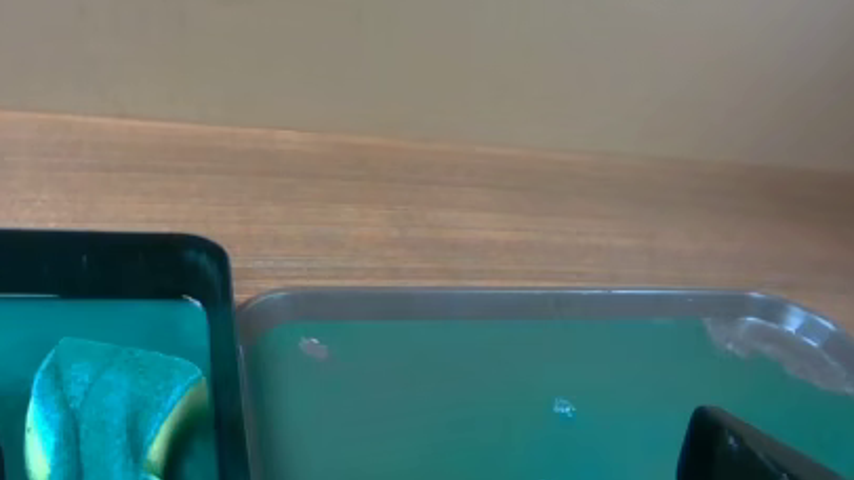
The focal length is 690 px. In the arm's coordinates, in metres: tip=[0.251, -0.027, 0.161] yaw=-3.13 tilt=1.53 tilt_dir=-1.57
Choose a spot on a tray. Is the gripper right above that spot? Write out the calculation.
Tray: pixel (512, 297)
Where the gripper would land: below the picture
Offset right in the picture ≈ 0.133 m
Offset up in the picture ≈ 0.276 m
Picture right, in the arm's axes = (cos(yaw), sin(yaw)) = (cos(-3.13), sin(-3.13)) = (-1.000, -0.012)
Picture up, in the arm's axes = (-sin(yaw), cos(yaw)) = (0.012, -1.000)
Move = offset right × picture right + offset up × picture up = 0.133 × (-1.000, -0.012) + 0.276 × (0.012, -1.000) = (-0.130, -0.278) m
Goal = tip + move = (0.251, -0.027) + (-0.130, -0.278) = (0.121, -0.305) m
Distance to move = √((-0.130)² + (-0.278)²) = 0.307 m
Lined up (within 0.02 m)? 0.307 ≥ 0.02, so no
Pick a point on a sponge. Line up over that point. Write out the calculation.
Sponge: pixel (108, 453)
Where the gripper would land: below the picture
Offset right in the picture ≈ -0.065 m
Offset up in the picture ≈ 0.109 m
Picture right, in the arm's axes = (cos(yaw), sin(yaw)) = (cos(-3.13), sin(-3.13)) = (-1.000, -0.012)
Picture up, in the arm's axes = (-sin(yaw), cos(yaw)) = (0.012, -1.000)
Move = offset right × picture right + offset up × picture up = -0.065 × (-1.000, -0.012) + 0.109 × (0.012, -1.000) = (0.066, -0.108) m
Goal = tip + move = (0.251, -0.027) + (0.066, -0.108) = (0.317, -0.135) m
Distance to move = √(0.066² + (-0.108)²) = 0.127 m
Lined up before moving (within 0.02 m)? 0.127 ≥ 0.02, so no
